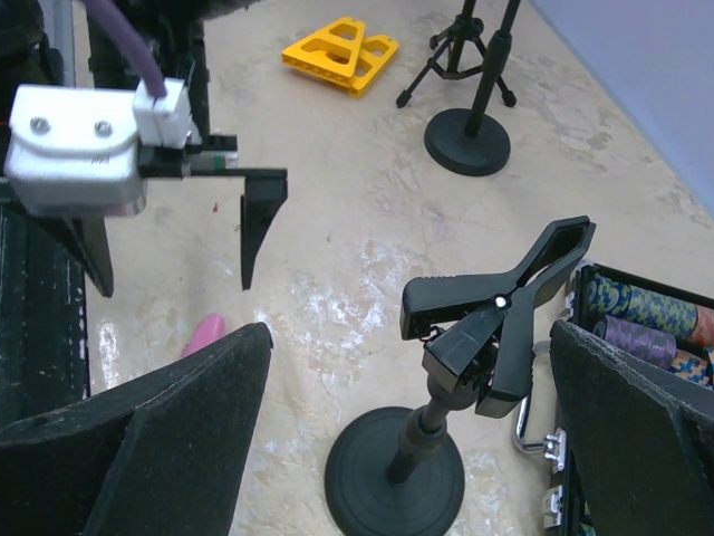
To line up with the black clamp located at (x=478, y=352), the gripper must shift right.
